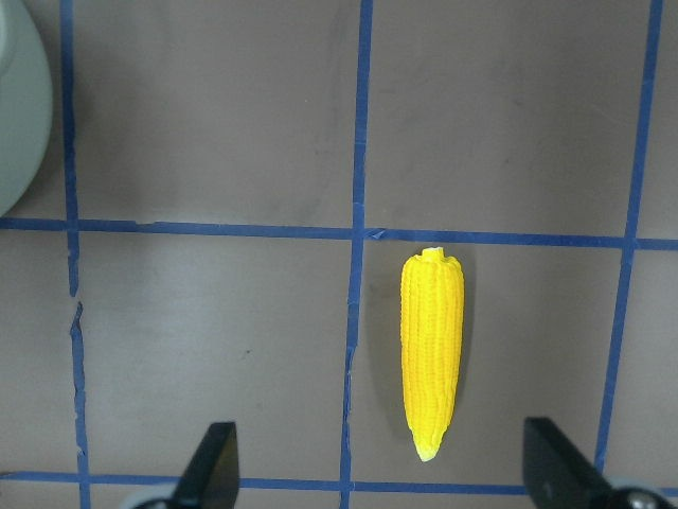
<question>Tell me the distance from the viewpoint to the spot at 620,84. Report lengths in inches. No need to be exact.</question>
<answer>16 in.</answer>
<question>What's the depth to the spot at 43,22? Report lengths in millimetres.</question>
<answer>391 mm.</answer>
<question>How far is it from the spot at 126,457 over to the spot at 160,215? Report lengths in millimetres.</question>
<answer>226 mm.</answer>
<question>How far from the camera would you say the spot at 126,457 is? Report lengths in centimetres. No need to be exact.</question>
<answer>45 cm.</answer>
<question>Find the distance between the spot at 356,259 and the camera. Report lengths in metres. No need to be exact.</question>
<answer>0.42 m.</answer>
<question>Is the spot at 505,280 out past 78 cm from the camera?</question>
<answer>No.</answer>
